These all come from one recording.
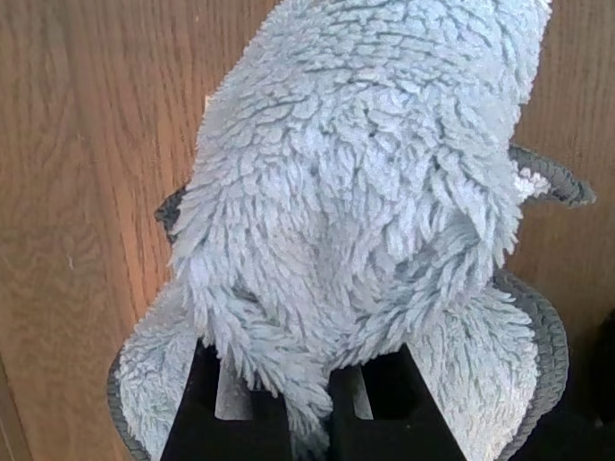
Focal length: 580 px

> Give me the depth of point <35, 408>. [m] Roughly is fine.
roughly 0.58 metres
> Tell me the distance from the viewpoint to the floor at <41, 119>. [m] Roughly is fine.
roughly 0.46 metres
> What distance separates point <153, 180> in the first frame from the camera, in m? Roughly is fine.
roughly 0.49 metres
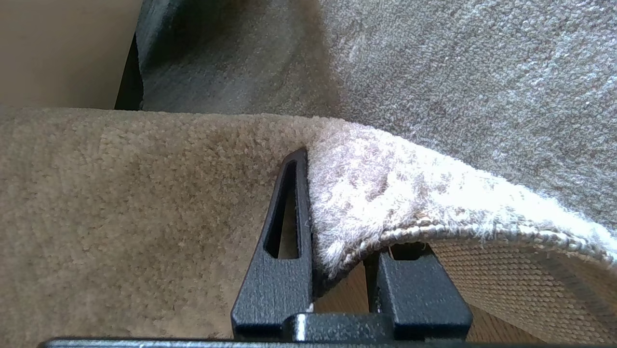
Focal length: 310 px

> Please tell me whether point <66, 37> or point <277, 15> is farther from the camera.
point <277, 15>
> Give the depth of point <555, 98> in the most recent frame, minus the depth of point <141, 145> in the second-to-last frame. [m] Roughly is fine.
-0.28 metres
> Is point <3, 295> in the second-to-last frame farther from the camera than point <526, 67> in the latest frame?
yes
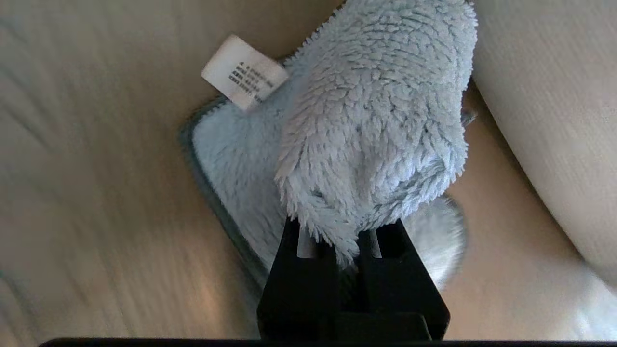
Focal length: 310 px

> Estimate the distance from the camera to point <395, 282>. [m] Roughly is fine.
roughly 0.08 metres
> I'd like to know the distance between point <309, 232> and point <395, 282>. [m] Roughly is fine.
roughly 0.03 metres
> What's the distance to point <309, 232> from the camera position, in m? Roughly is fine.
roughly 0.09 metres
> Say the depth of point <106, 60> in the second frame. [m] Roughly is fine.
roughly 0.28 metres
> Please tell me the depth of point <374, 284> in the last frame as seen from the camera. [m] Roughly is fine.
roughly 0.08 metres
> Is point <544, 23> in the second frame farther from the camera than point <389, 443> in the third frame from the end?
yes
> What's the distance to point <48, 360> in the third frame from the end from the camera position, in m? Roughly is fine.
roughly 0.55 metres
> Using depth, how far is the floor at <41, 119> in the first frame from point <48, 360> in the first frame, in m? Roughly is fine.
roughly 0.24 metres
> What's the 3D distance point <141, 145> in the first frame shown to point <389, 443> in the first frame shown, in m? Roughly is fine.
roughly 0.43 metres
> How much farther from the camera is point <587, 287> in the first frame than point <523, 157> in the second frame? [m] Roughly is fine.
0.33 metres
